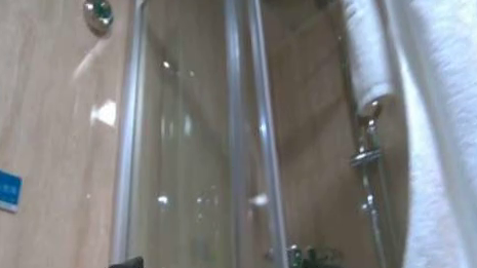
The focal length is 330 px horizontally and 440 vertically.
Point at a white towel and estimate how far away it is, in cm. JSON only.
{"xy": [368, 49], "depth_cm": 56.6}
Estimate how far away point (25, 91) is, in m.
0.804
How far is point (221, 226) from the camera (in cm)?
65.5
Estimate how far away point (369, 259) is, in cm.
113.2
